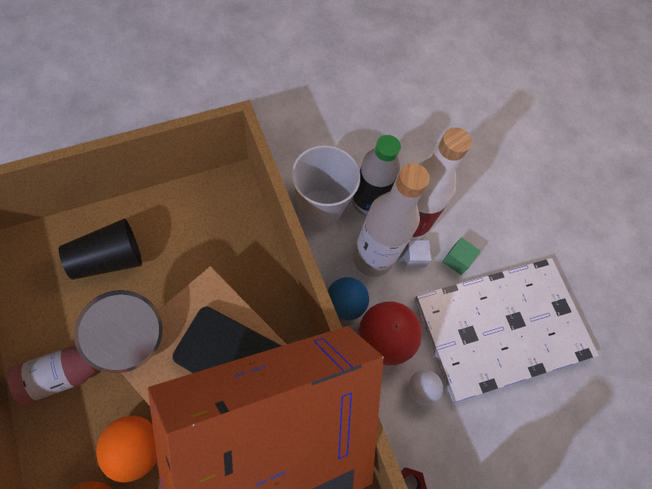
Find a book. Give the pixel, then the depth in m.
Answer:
(504, 328), 0.670 m

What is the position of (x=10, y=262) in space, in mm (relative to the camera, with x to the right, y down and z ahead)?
(-417, 23, 656)

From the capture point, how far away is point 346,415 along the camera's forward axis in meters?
0.460

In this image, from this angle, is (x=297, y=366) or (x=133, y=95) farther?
(x=133, y=95)

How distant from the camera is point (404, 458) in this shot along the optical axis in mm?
613

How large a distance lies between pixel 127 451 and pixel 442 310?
416mm

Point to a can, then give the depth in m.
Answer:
(118, 332), 0.512 m

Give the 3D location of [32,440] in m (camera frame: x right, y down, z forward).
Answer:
(-0.343, 0.229, 0.581)

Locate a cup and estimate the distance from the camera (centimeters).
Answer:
(324, 183), 72.3 centimeters

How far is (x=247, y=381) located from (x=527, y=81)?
28.25 inches

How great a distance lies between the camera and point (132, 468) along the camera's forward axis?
527 mm

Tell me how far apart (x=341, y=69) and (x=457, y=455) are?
1.992ft

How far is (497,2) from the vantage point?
91.8cm

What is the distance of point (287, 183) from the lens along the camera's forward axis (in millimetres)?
739

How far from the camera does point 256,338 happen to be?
0.537 meters

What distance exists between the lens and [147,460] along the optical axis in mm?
537

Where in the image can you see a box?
(273, 419)

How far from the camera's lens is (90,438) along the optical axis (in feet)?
1.926

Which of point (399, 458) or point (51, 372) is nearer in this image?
point (51, 372)

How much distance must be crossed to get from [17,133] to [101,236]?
0.259 metres

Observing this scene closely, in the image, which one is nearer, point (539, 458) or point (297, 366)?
point (297, 366)
